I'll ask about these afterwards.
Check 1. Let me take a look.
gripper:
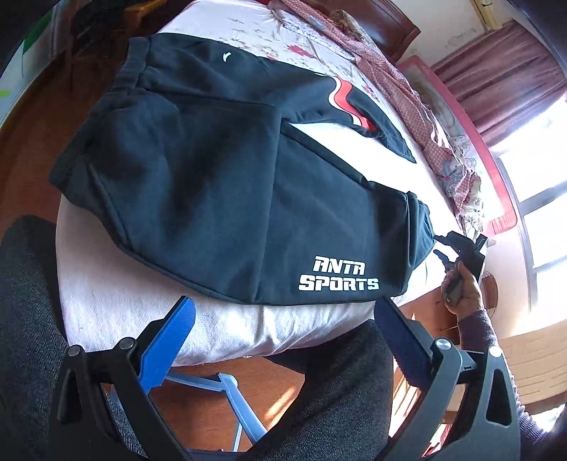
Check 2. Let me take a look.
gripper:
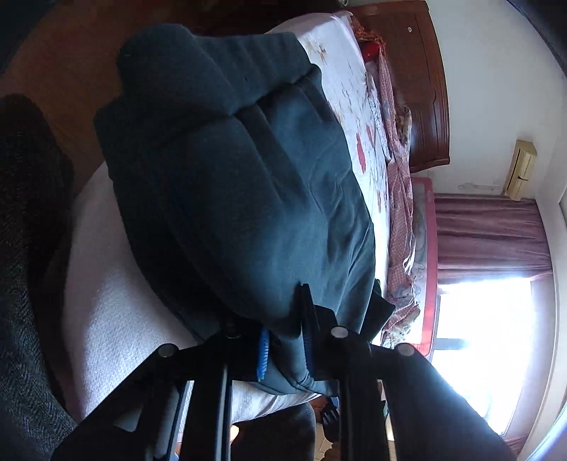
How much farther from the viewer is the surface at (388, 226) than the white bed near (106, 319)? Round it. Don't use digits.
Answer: ninety-three centimetres
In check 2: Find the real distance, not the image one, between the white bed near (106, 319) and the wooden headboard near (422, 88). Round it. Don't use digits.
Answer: two hundred eleven centimetres
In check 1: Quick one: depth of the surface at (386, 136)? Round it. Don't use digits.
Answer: fifty-three centimetres
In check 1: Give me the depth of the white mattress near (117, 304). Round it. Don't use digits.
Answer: fourteen centimetres
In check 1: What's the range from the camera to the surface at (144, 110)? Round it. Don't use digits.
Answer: sixteen centimetres
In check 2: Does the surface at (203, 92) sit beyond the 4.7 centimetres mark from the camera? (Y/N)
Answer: Y
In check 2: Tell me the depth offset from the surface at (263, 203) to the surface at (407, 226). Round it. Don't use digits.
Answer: ninety-eight centimetres
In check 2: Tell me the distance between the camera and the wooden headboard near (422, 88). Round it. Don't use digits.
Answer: one hundred twenty-two centimetres
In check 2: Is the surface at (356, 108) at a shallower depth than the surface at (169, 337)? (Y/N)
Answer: N
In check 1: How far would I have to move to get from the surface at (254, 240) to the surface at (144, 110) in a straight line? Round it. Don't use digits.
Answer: eighteen centimetres
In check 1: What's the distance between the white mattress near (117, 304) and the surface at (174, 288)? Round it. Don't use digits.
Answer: six centimetres
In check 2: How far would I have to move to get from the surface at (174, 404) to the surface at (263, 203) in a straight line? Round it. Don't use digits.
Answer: eight centimetres
